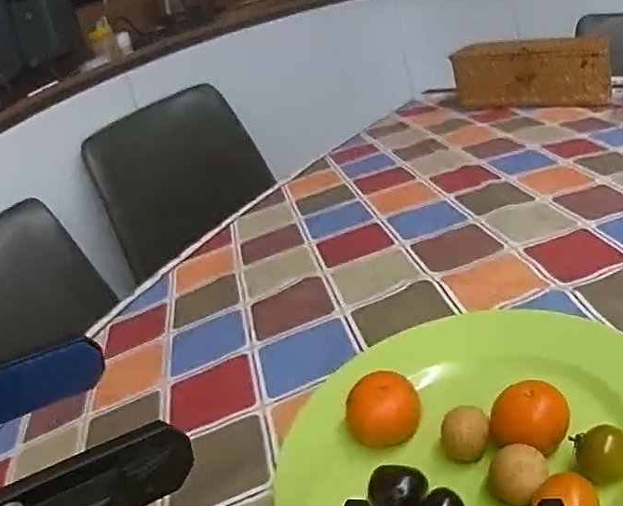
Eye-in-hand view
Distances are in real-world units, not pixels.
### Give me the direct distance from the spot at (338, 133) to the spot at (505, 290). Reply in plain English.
Looks like 1.360 meters.

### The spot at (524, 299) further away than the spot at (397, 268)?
No.

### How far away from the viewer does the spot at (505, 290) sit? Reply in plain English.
Looks like 0.401 meters.

